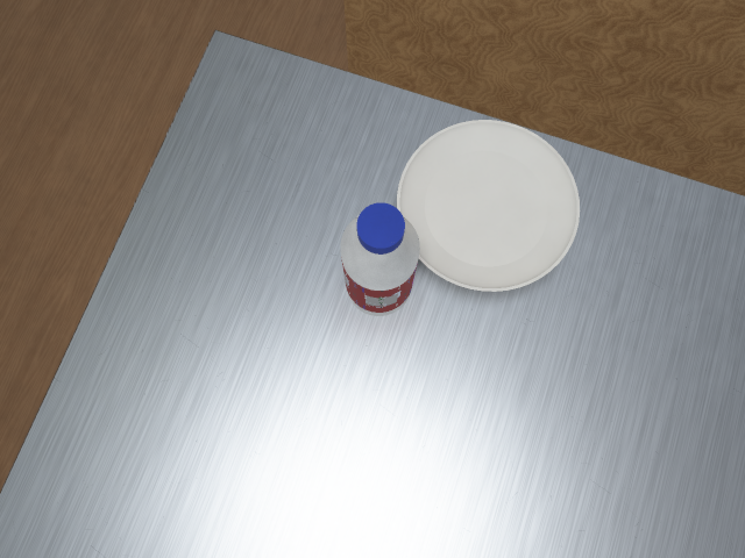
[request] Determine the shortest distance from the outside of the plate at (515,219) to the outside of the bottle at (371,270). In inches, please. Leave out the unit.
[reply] 0.4
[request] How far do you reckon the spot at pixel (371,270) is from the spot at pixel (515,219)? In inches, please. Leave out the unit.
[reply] 7.2
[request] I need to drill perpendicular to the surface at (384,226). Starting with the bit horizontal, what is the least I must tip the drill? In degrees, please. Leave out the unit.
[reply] 90
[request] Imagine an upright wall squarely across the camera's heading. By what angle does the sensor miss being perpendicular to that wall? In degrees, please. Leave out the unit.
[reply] 14
